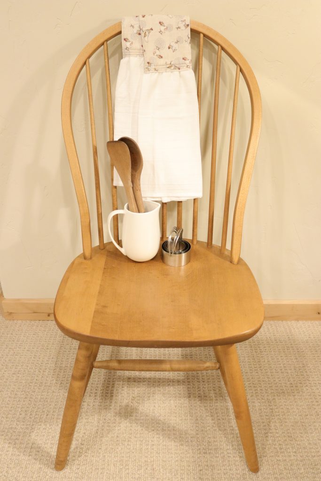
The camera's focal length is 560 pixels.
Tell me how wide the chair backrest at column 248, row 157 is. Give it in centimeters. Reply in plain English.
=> About 46 centimetres across.
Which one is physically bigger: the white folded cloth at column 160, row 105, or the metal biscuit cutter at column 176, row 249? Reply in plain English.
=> Looks like the white folded cloth.
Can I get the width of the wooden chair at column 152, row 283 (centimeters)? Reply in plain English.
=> The wooden chair at column 152, row 283: about 39 centimetres.
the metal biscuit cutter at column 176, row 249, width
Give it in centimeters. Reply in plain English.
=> Somewhere near 6 centimetres.
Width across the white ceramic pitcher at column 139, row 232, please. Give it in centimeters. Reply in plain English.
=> I'd estimate 11 centimetres.
